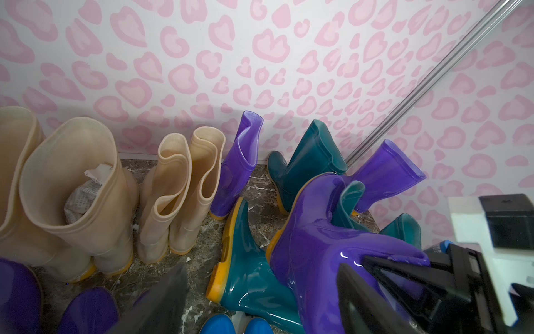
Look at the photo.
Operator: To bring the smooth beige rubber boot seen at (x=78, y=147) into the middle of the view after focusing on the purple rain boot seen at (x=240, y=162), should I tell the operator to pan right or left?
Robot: Left
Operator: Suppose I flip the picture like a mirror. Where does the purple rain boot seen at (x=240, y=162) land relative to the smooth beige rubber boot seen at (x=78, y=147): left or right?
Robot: Left
